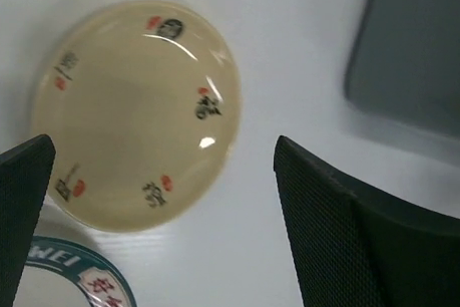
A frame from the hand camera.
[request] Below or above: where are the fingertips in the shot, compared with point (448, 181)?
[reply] above
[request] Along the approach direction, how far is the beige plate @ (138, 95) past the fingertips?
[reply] 8.4cm
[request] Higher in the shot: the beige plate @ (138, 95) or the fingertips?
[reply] the beige plate @ (138, 95)
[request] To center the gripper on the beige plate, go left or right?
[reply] left
